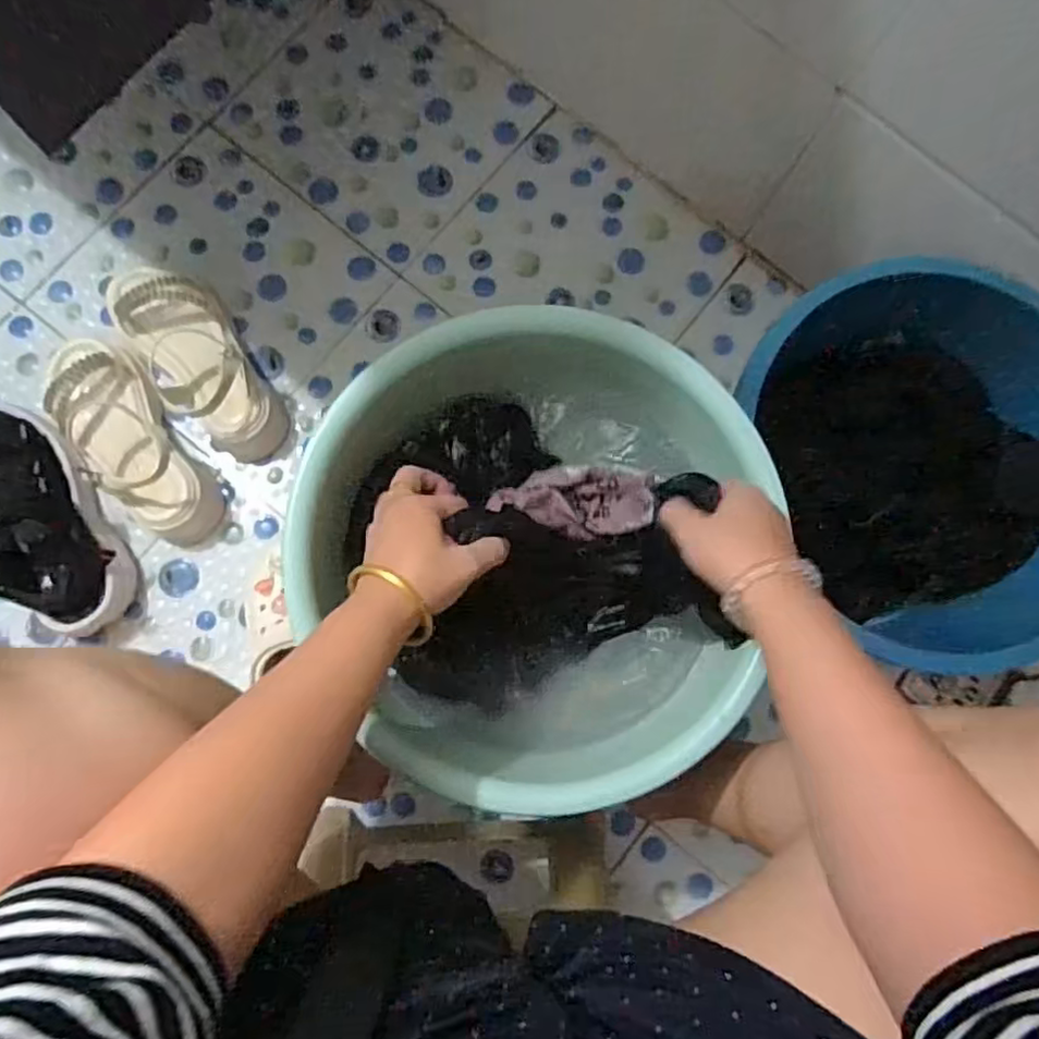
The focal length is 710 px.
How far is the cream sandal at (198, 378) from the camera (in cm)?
75.0
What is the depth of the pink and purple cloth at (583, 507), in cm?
52.0
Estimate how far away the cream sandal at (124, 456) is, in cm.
74.6
